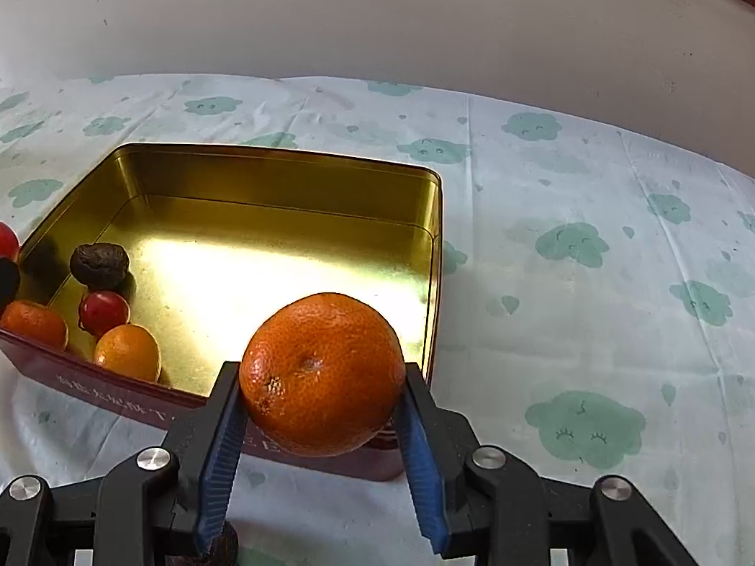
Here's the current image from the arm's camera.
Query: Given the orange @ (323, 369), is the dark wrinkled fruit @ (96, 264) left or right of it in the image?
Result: left
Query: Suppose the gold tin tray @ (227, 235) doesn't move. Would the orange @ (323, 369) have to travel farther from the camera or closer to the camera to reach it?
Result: farther
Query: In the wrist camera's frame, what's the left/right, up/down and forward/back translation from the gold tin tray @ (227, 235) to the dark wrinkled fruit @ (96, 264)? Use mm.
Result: left by 73, down by 20, back by 55
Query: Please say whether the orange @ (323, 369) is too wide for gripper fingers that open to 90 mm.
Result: nope
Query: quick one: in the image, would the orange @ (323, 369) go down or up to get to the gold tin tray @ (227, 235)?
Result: up
